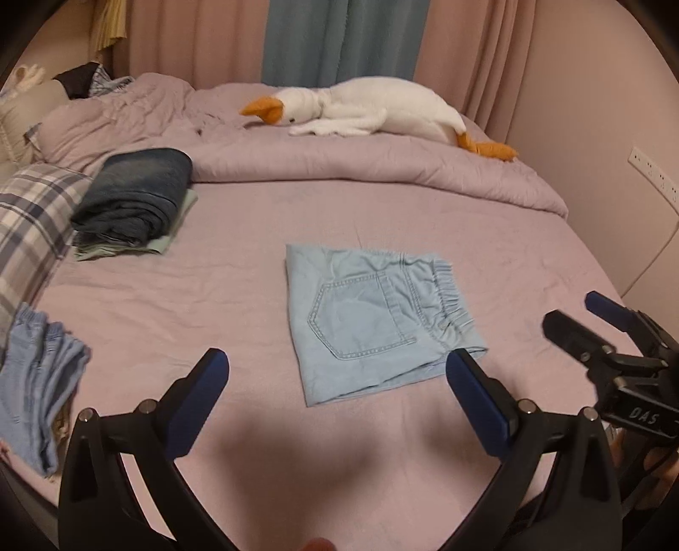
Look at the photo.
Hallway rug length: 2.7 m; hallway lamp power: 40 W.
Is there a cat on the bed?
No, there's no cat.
Where along the depth axis is the pink bed sheet at (212, 280), counting from the camera? Report lengths in inches. Round it.
13
How far would I have to move to get from the surface at (409, 347) to the rumpled quilt at (382, 170) in a straight line? Report lengths in inches. Round it.
17
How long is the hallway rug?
The hallway rug is 2.7 m long.
What distance is the white goose plush at (374, 110) from the camera at? Report lengths in inches. Round it.
25
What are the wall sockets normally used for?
Plugging in electrical devices
What's the camera depth reading for the rumpled quilt at (382, 170)? Report lengths in inches. Round it.
22
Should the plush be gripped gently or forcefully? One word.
Gently
